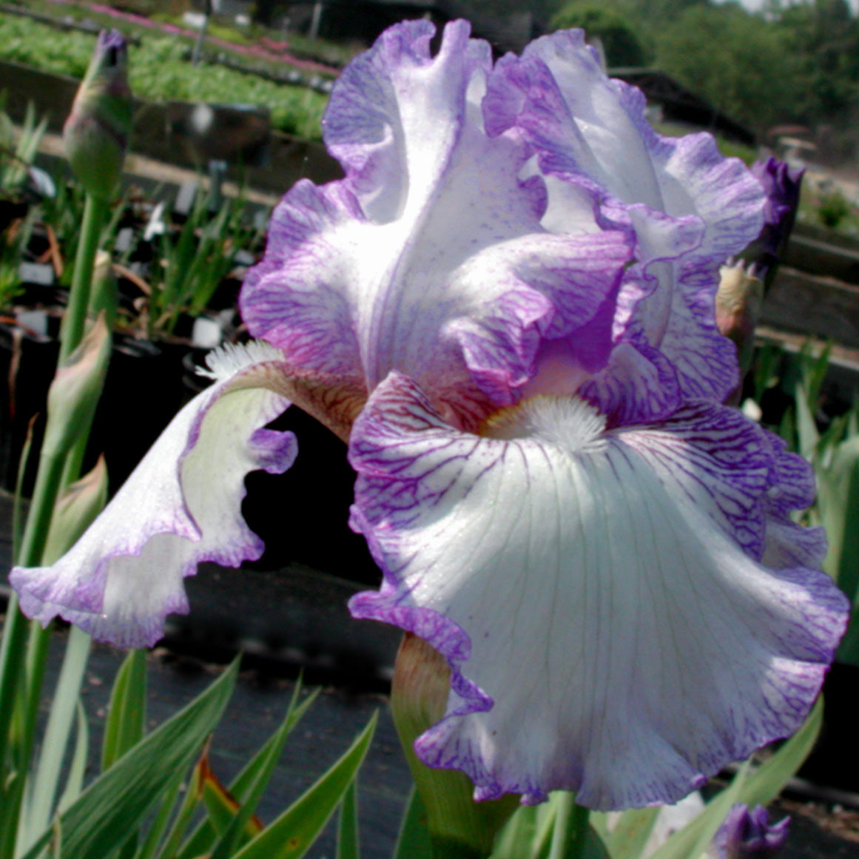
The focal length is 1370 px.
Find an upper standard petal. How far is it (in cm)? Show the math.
Pixel: (426, 238)
Edges: (382, 38), (467, 420)
Size in pixels = sqrt((467 - 382)**2 + (420 - 38)**2) = 391 px
Physical size ~ 8.4 cm
Distance from the camera = focal length * physical size / size in pixels = 1370 * 8.4 / 391 = 29.4 cm
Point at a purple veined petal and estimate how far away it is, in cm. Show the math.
Pixel: (587, 593)
Edges: (351, 446), (794, 727)
Size in pixels = sqrt((794 - 351)**2 + (727 - 446)**2) = 525 px
Physical size ~ 9.8 cm
Distance from the camera = focal length * physical size / size in pixels = 1370 * 9.8 / 525 = 25.6 cm
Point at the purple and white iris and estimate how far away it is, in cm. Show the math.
Pixel: (512, 425)
Edges: (356, 63), (674, 797)
Size in pixels = sqrt((674 - 356)**2 + (797 - 63)**2) = 800 px
Physical size ~ 16.9 cm
Distance from the camera = focal length * physical size / size in pixels = 1370 * 16.9 / 800 = 28.9 cm
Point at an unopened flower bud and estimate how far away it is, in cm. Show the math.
Pixel: (100, 118)
Edges: (92, 193), (111, 30)
Size in pixels = sqrt((111 - 92)**2 + (193 - 30)**2) = 164 px
Physical size ~ 4.9 cm
Distance from the camera = focal length * physical size / size in pixels = 1370 * 4.9 / 164 = 40.9 cm
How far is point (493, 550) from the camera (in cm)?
25.2
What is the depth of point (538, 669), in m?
0.251
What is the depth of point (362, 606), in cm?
25.3
